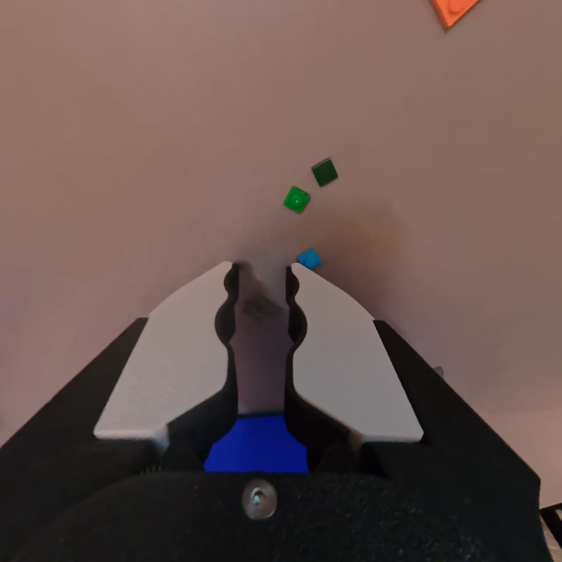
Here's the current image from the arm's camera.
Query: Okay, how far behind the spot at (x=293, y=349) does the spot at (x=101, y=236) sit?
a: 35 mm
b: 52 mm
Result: b
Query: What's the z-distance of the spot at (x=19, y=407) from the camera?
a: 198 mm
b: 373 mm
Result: a
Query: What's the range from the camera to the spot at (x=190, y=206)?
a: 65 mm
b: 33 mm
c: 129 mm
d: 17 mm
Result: c
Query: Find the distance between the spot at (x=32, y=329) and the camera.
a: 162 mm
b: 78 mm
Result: a
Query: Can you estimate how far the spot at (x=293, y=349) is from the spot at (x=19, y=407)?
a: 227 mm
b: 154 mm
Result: a
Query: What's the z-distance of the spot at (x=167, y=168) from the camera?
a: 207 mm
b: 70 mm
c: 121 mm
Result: c
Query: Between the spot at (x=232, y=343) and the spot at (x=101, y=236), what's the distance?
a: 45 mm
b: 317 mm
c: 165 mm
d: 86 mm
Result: d
